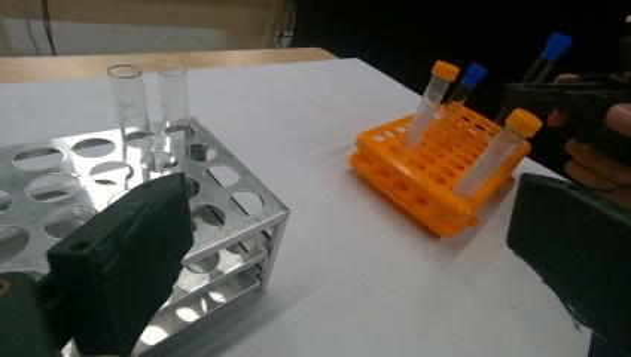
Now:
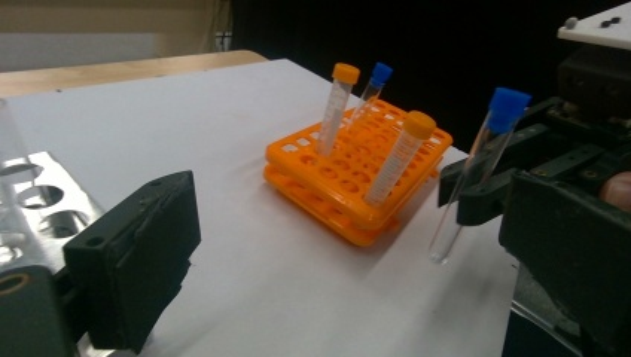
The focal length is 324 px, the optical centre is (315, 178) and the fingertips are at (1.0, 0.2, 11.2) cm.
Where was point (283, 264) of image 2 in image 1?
[370, 243]
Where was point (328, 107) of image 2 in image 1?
[422, 102]
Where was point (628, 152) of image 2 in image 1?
out of view
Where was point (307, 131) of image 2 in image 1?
[394, 124]
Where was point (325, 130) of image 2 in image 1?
[416, 123]
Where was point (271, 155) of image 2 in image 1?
[362, 143]
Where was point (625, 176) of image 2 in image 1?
out of view
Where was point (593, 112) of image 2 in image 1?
out of view
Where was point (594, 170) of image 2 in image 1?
out of view
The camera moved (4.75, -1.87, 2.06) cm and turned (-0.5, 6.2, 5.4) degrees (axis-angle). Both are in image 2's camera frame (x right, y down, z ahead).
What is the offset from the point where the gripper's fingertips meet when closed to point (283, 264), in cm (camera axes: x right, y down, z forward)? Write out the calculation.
Match in image 1: (370, 243)
Lens distortion: small
Corrected for the turn = (370, 243) rotated by (0.5, -6.2, -5.4) degrees = (340, 235)
Parallax in x = 340 - 283 = 57 px
Pixels from centre = 340 - 315 = 25 px
Depth = (focal length * move right - pixels from centre * move ahead) / parallax = (324 * 4.75 - 25 * 2.06) / 57 = (1539 - 51.5) / 57 = 1487.5 / 57 = 26.1 cm
Right of the camera = (x - centre x) * depth / focal length = (283 - 315) * 26.1 / 324 = -2.6 cm
Down from the camera = (y - centre y) * depth / focal length = (264 - 178) * 26.1 / 324 = 6.9 cm
Offset = (right, down, depth) - fingertips = (-2.6, 6.9, 26.1) - (1.0, 0.2, 11.2) = (-3.6, 6.7, 14.9) cm
Between the fingers? no
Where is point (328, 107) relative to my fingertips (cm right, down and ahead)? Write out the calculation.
Match in image 1: (422, 102)
Lens distortion: small
Corrected for the turn = (422, 102) rotated by (0.5, -6.2, -5.4) degrees = (377, 93)
Parallax in x = 377 - 328 = 49 px
Pixels from centre = 377 - 315 = 62 px
Depth = (focal length * move right - pixels from centre * move ahead) / parallax = (324 * 4.75 - 62 * 2.06) / 49 = (1539 - 127.72) / 49 = 1411.28 / 49 = 28.8 cm
Right of the camera = (x - centre x) * depth / focal length = (328 - 315) * 28.8 / 324 = 1.2 cm
Down from the camera = (y - centre y) * depth / focal length = (107 - 178) * 28.8 / 324 = -6.3 cm
Offset = (right, down, depth) - fingertips = (1.2, -6.3, 28.8) - (1.0, 0.2, 11.2) = (0.2, -6.5, 17.6) cm
Between the fingers? no
